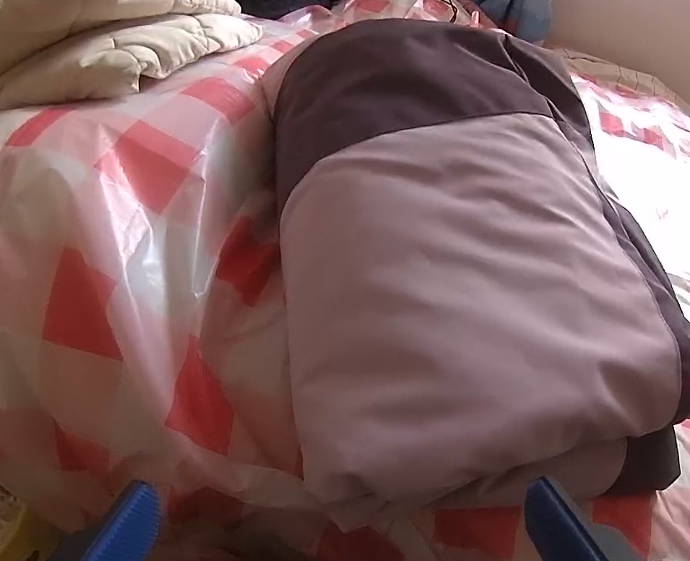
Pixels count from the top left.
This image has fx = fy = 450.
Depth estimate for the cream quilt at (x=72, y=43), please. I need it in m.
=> 0.298 metres
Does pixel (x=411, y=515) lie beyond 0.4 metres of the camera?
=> nope
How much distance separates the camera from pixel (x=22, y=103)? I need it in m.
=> 0.277 metres
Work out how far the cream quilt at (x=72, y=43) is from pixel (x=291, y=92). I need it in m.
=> 0.204 metres
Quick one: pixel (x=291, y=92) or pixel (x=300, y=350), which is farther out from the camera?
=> pixel (x=291, y=92)
